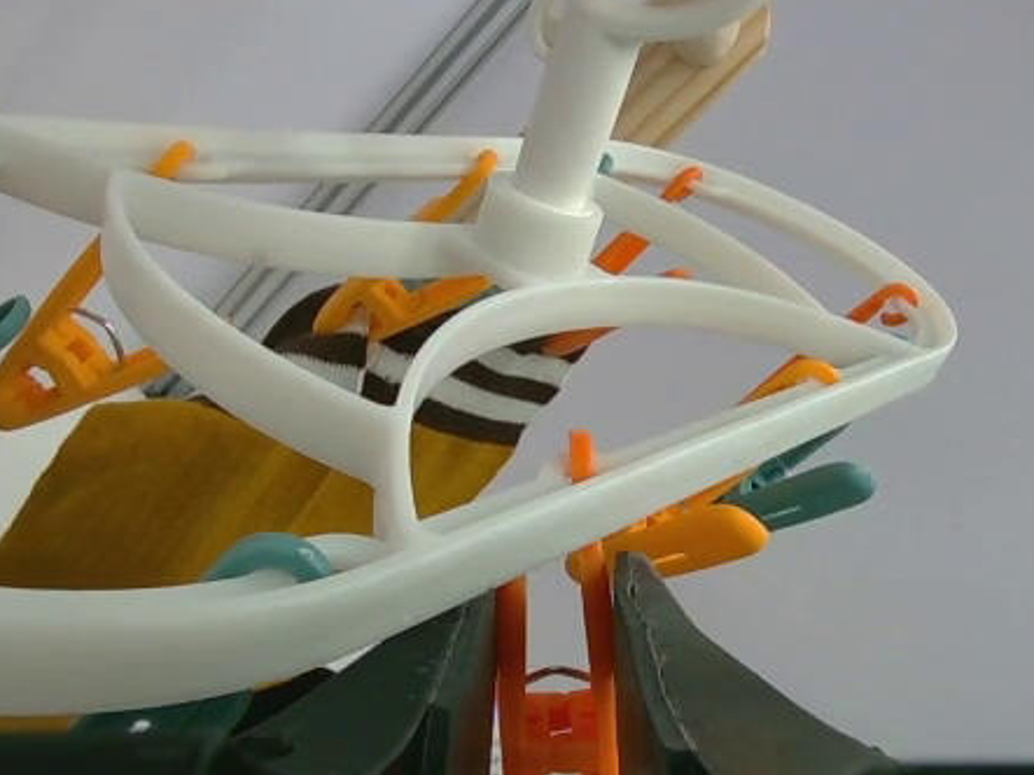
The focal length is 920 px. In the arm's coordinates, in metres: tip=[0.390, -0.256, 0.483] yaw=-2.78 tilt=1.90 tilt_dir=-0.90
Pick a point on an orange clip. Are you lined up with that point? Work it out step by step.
Orange clip: pixel (559, 750)
Where the gripper would land, going straight down: (552, 576)
Error right in the picture ≈ 0.012 m
Error up in the picture ≈ -0.023 m
Picture right, in the arm's axes = (cos(yaw), sin(yaw)) = (cos(-2.78), sin(-2.78)) = (-0.935, -0.354)
Picture up, in the arm's axes = (-sin(yaw), cos(yaw)) = (0.354, -0.935)
Move = error right × picture right + error up × picture up = 0.012 × (-0.935, -0.354) + (-0.023) × (0.354, -0.935) = (-0.019, 0.017) m
Goal = tip + move = (0.390, -0.256) + (-0.019, 0.017) = (0.371, -0.239) m
Length of the move = √((-0.019)² + 0.017²) = 0.025 m
Lined up (within 0.02 m)? 0.025 ≥ 0.02, so no
